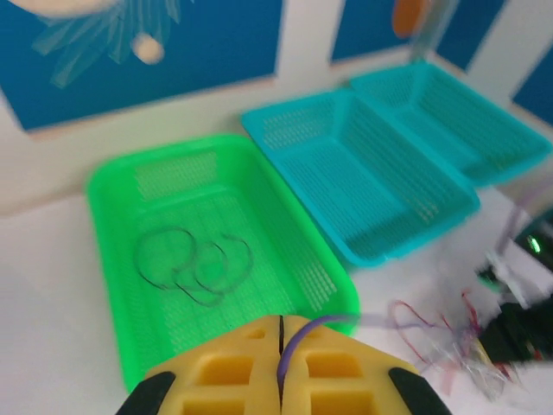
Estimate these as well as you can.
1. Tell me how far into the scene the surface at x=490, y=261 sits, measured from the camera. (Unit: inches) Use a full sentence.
The depth of the surface at x=490, y=261 is 17.6in.
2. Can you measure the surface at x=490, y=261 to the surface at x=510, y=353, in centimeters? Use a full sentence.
The estimated distance from the surface at x=510, y=353 to the surface at x=490, y=261 is 11.2cm.
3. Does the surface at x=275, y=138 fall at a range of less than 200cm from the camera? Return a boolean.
true
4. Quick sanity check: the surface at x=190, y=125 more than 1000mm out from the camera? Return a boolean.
false
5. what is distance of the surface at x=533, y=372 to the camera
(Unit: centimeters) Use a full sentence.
The z-distance from the camera to the surface at x=533, y=372 is 46.6cm.
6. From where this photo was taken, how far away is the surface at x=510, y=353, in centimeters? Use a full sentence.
The surface at x=510, y=353 lies at roughly 39.4cm from the camera.
